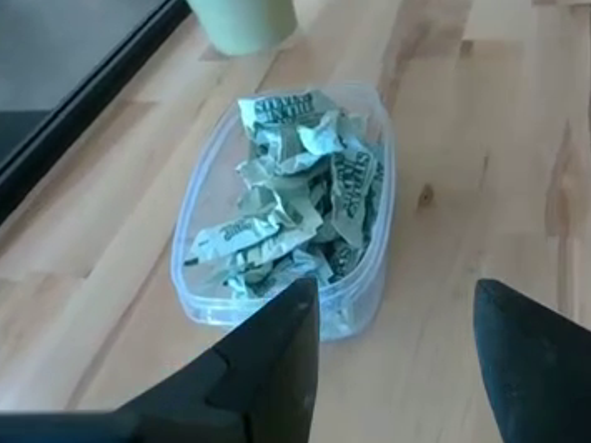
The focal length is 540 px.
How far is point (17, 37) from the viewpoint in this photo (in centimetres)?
302.8

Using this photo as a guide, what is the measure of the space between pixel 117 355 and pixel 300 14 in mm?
323

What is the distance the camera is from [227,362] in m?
0.072

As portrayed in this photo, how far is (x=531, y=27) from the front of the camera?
1.175ft

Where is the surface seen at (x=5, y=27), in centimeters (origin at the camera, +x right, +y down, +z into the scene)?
(-163.2, -110.3, 318.9)

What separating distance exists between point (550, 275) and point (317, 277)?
10.4cm

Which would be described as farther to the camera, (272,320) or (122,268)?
(122,268)

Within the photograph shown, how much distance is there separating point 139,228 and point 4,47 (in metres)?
3.157

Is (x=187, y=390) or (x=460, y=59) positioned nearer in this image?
(x=187, y=390)

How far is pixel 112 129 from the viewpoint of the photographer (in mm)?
418

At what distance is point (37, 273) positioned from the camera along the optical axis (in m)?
0.331

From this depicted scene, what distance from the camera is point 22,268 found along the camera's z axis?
1.109 feet

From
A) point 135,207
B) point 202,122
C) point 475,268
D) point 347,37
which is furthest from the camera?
point 347,37

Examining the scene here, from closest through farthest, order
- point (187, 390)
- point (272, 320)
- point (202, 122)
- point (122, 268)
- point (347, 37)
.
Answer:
point (187, 390) < point (272, 320) < point (122, 268) < point (202, 122) < point (347, 37)

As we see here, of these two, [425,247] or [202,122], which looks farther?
[202,122]

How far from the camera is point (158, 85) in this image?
0.443 m

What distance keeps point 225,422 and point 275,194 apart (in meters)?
0.188

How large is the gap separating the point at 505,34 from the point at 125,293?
11.75 inches

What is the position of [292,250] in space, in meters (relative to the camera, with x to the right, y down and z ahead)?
(-0.001, 0.012, 0.236)

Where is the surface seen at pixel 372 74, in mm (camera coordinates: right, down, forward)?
(54, -104, 374)

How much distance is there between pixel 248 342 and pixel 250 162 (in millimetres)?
195

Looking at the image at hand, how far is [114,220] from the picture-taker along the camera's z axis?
0.344 meters

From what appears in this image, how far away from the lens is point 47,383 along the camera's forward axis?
27.4 centimetres
